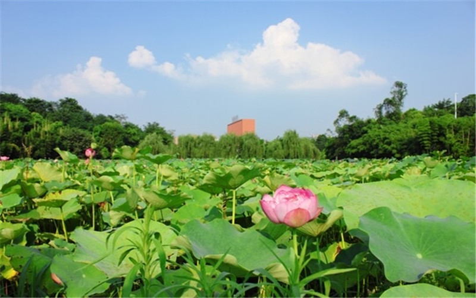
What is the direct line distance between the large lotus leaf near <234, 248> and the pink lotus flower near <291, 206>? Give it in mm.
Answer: 294 millimetres
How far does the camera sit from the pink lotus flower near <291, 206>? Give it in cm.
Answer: 168.2 centimetres
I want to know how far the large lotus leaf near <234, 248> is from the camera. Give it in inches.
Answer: 74.1 inches
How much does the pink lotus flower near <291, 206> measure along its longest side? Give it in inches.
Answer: 6.8 inches
